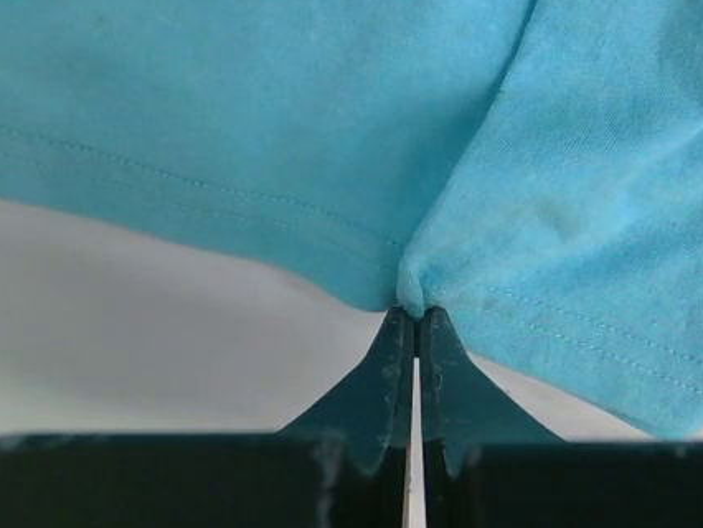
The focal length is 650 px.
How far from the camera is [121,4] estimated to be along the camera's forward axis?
13.9 cm

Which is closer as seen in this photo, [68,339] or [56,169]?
[56,169]

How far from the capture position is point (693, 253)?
0.488ft

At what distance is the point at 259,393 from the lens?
200 mm

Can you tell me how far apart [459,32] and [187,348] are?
115 millimetres

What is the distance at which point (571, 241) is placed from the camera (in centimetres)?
14.8

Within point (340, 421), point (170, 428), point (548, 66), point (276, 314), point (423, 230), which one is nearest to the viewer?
point (340, 421)

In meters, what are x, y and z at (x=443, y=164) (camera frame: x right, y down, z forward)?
(0.021, -0.024, 0.148)

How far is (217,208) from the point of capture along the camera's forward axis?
0.16 metres

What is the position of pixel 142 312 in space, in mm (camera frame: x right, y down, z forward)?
(-56, 13, 183)

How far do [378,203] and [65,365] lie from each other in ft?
0.35

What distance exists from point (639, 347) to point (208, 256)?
115mm

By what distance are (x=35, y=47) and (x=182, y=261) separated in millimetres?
58

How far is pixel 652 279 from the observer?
0.15 meters

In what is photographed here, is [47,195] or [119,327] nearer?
[47,195]

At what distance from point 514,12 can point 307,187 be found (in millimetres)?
62

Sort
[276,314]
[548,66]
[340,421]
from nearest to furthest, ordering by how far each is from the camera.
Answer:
1. [340,421]
2. [548,66]
3. [276,314]

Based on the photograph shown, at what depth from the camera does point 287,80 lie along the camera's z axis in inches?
5.62

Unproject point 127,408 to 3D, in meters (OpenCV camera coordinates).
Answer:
(-0.068, 0.043, 0.208)

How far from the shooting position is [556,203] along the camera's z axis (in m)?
0.14

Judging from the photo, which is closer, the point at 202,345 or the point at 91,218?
the point at 91,218

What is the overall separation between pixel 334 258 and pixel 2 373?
110mm

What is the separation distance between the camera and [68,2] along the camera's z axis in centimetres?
14.0
